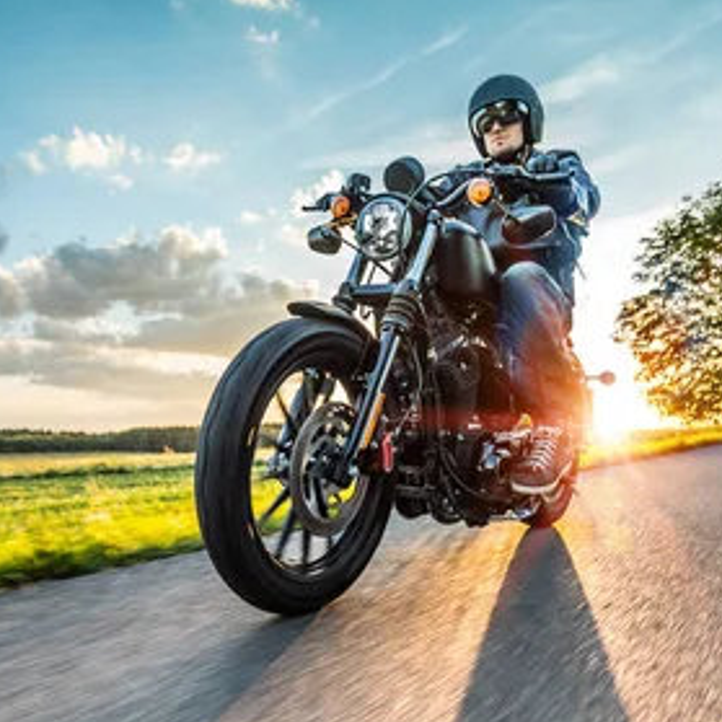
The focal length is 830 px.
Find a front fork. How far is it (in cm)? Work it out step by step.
Position in the image: (386, 355)
Endpoints: (340, 487), (436, 216)
Span in pixels = sqrt((436 - 340)^2 + (487 - 216)^2) = 288 px
Physical span ≈ 67.9 cm
Depth = focal length * physical span / span in pixels = 830 * 67.9 / 288 = 195.7 cm
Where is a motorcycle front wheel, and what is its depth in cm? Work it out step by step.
Position in the image: (285, 472)
Endpoints: (285, 614), (288, 322)
Span in pixels = sqrt((288 - 285)^2 + (614 - 322)^2) = 292 px
Physical span ≈ 65.1 cm
Depth = focal length * physical span / span in pixels = 830 * 65.1 / 292 = 185.0 cm
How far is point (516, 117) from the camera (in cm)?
313.7
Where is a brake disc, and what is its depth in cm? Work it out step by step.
Position in the image: (311, 480)
Endpoints: (322, 404), (322, 536)
Span in pixels = 536 - 404 = 132 px
Physical span ≈ 30.2 cm
Depth = focal length * physical span / span in pixels = 830 * 30.2 / 132 = 189.9 cm
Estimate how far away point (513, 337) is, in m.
2.47
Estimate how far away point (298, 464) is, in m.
1.81
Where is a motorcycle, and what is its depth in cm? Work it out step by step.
Position in the image: (376, 392)
Endpoints: (252, 604), (511, 169)
Span in pixels = sqrt((511 - 252)^2 + (604 - 169)^2) = 506 px
Physical span ≈ 124.4 cm
Depth = focal length * physical span / span in pixels = 830 * 124.4 / 506 = 204.1 cm
